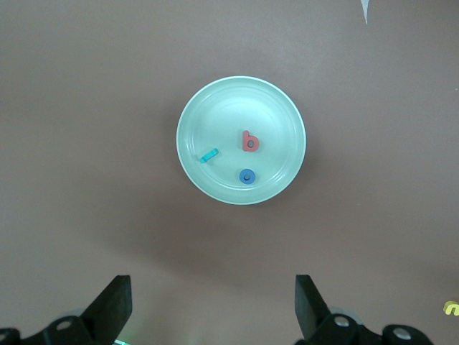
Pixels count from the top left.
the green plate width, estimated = 19.6 cm
